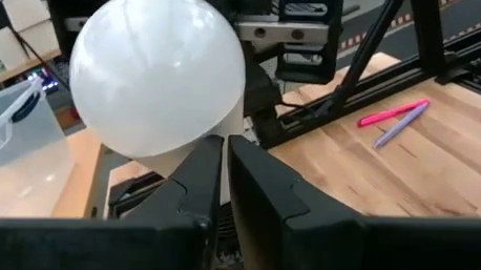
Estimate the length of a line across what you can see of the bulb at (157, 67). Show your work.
Real size ≈ 6.5 cm
Opposite edges: (76, 108), (232, 30)
Size in the image = √((232 - 76)² + (108 - 30)²) = 174 px
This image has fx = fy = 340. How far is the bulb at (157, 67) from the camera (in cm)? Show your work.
Distance = focal length × real size / size in the image = 340 × 6.5 / 174 = 12.7 cm
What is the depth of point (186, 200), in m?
0.06
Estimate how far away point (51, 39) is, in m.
2.38
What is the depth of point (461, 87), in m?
0.66
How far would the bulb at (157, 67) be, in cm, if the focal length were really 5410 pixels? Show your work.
Distance = focal length × real size / size in the image = 5410 × 6.5 / 174 = 202.1 cm
